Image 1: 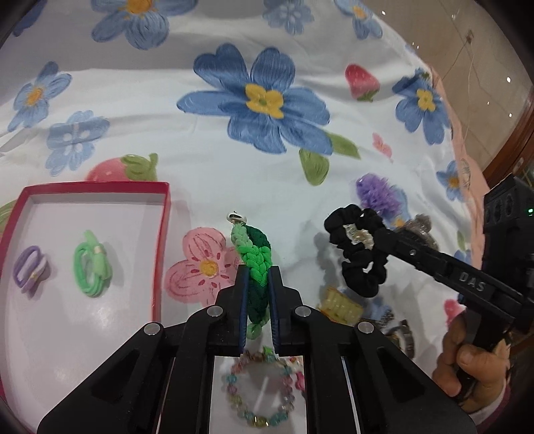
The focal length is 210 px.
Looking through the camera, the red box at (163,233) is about 0.161 m away.
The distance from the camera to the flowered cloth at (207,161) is 0.222 m.
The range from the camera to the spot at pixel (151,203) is 0.183 m.
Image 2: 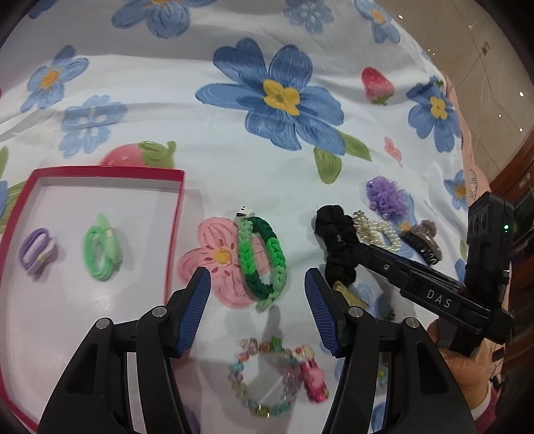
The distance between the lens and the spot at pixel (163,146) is 0.201 m.
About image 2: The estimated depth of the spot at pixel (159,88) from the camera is 0.232 m.
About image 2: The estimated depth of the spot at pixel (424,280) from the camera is 0.103 m.
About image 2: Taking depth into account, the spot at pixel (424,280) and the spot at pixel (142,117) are 0.335 m apart.
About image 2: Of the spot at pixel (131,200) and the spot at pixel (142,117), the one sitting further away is the spot at pixel (142,117).
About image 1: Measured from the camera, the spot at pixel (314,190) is 0.248 m away.
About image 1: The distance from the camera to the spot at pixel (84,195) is 0.159 m.
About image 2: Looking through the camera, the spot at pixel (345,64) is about 0.335 m away.
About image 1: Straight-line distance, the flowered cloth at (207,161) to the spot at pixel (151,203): 0.080 m.
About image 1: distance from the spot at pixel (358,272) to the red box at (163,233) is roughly 0.161 m
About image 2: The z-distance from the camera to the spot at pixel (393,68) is 0.338 m.
